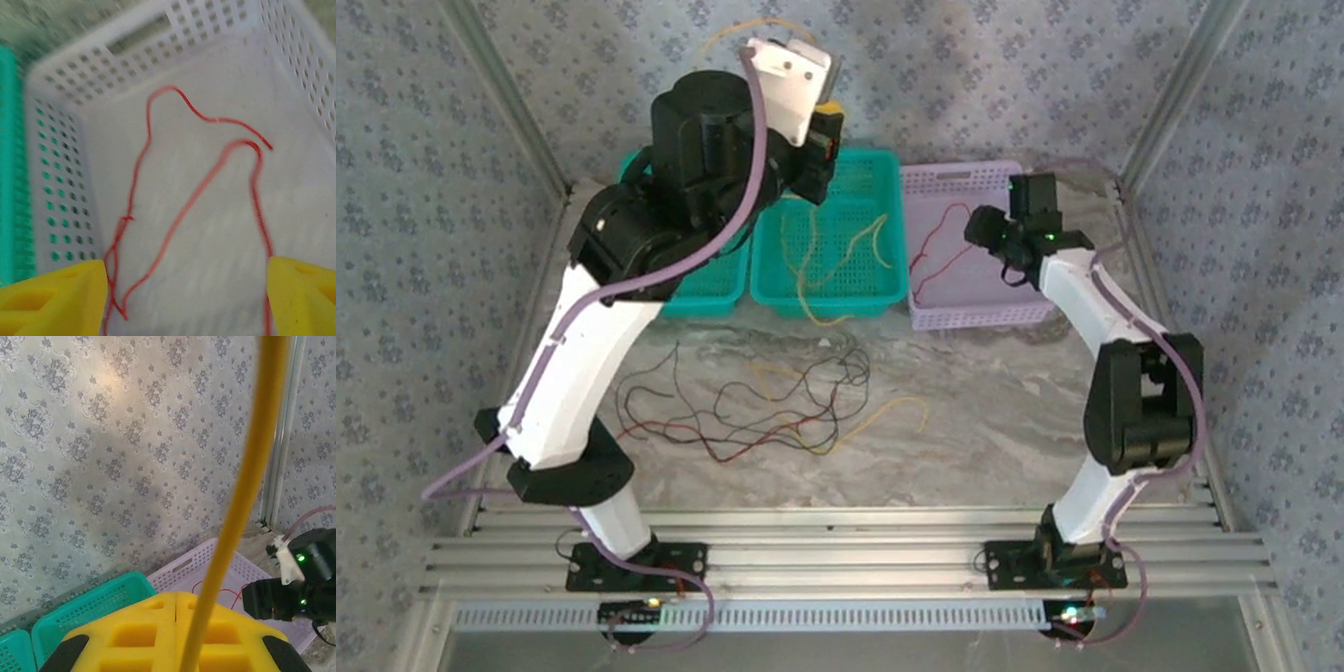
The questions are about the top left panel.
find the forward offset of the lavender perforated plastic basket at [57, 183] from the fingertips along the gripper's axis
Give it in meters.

Around 0.155m to go.

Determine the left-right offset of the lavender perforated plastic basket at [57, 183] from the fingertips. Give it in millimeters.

Just about 119mm left.

